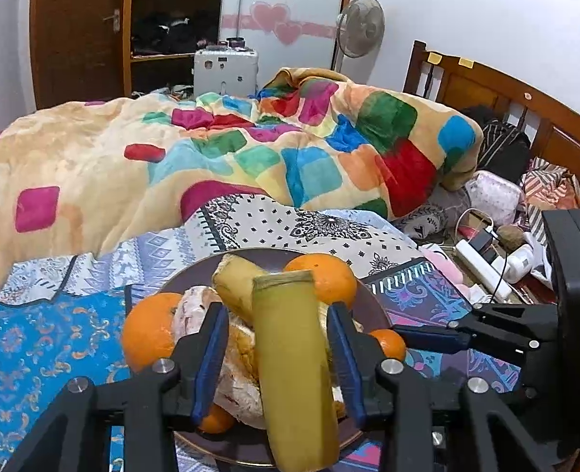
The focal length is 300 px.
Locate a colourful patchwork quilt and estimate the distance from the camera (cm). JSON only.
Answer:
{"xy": [230, 155], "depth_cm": 54.9}

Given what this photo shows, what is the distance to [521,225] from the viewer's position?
73.6 cm

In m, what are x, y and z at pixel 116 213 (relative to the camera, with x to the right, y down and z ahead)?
(-0.263, -0.034, 0.392)

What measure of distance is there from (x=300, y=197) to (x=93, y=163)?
38.7 centimetres

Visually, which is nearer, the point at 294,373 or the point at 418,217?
the point at 294,373

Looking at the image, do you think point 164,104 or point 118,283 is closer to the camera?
point 118,283

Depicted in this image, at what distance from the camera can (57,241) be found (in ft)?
1.118

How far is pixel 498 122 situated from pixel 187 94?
5.814 feet

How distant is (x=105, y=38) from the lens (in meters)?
1.585

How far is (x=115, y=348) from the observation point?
197 millimetres

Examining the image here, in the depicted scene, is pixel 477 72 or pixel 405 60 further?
pixel 405 60

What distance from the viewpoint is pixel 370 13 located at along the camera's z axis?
1.328m

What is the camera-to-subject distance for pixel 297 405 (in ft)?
0.402

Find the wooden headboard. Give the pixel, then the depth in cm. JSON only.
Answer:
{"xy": [519, 117], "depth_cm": 93.8}

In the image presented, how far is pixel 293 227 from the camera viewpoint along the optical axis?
383 millimetres

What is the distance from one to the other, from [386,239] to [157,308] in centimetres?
26.6

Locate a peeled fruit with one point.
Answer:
(201, 314)

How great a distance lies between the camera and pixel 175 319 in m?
0.144

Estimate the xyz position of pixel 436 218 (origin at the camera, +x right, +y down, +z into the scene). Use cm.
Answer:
(36.0, -4.3, 66.2)

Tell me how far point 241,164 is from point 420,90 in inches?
54.66
